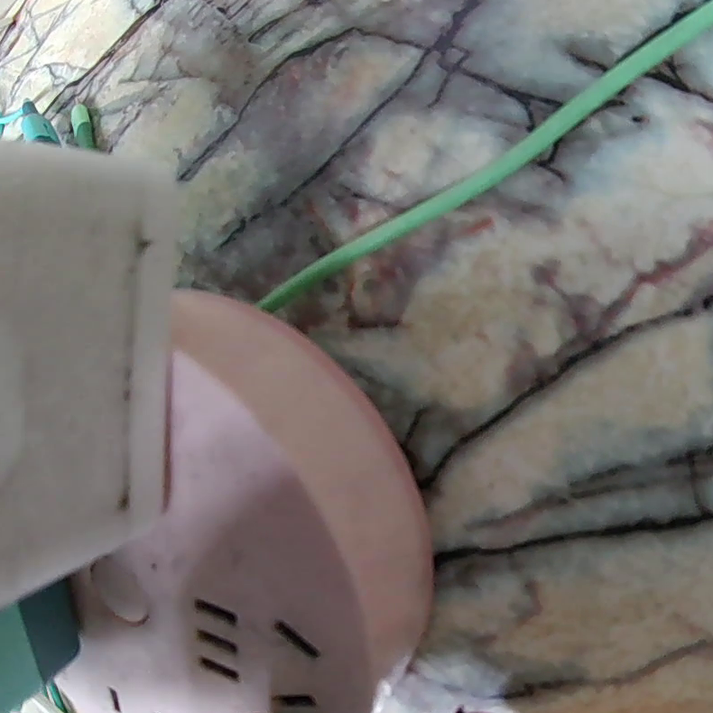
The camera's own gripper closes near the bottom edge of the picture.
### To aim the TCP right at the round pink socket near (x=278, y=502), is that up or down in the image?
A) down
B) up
B)

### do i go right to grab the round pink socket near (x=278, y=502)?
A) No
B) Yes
A)

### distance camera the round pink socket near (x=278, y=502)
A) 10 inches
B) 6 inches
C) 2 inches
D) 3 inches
D)

